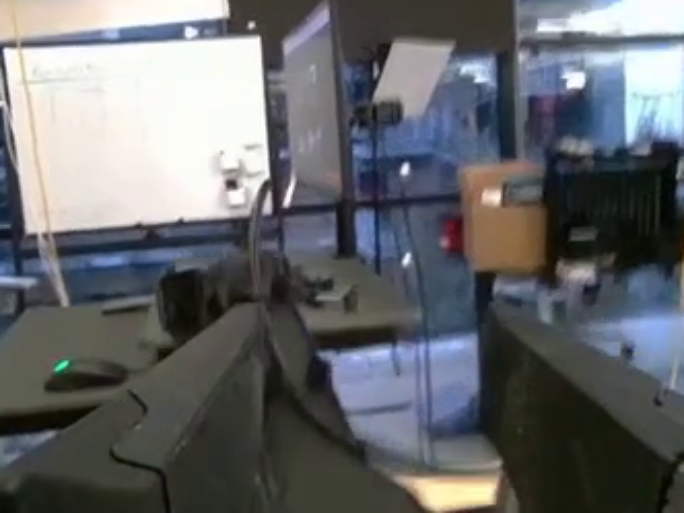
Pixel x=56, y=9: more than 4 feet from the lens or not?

yes

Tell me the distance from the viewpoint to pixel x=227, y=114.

Roughly 10.3 feet from the viewpoint.

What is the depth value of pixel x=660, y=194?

Somewhere near 7.6 feet.

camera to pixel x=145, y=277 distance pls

I'd say 10.6 feet.

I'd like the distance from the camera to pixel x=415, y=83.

Maybe 10.5 feet.

